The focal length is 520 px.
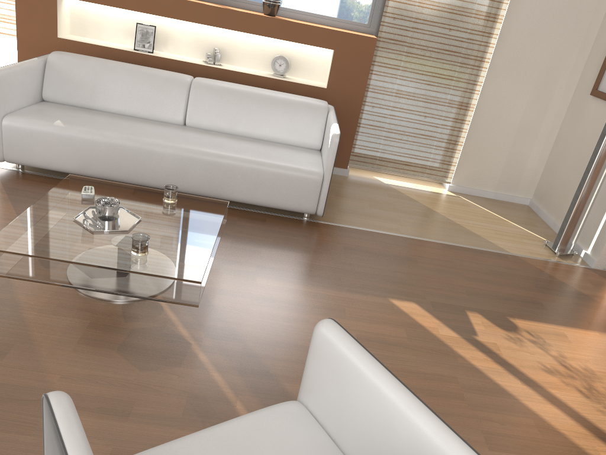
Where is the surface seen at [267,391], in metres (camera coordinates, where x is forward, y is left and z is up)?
(2.11, 0.14, -0.66)

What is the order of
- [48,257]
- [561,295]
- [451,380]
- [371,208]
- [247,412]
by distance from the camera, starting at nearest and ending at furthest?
[247,412]
[48,257]
[451,380]
[561,295]
[371,208]

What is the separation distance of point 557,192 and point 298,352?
10.6ft

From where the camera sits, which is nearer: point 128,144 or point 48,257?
point 48,257

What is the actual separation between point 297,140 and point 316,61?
3.31 ft

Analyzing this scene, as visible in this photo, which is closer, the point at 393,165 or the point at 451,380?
the point at 451,380

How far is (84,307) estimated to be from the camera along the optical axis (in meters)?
2.38

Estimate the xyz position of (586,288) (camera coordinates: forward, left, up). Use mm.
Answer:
(3543, -1912, -414)

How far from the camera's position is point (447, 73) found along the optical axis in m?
4.48

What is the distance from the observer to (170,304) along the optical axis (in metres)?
2.52

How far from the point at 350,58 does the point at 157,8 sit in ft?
5.28

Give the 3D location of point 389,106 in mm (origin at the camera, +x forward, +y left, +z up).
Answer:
(4600, -760, 1061)

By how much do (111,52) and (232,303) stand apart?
9.15 ft

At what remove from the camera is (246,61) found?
4.61 metres

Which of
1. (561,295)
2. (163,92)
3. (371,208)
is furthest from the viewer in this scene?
(371,208)

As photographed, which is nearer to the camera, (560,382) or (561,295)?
(560,382)

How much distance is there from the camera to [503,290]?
10.8ft

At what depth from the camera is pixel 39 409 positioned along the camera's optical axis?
1.83 metres

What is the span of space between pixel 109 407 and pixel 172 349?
1.29ft

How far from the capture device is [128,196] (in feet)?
9.25

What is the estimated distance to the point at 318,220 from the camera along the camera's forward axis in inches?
148

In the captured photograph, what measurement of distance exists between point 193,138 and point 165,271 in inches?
66.0

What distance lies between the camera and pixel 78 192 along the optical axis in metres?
2.75
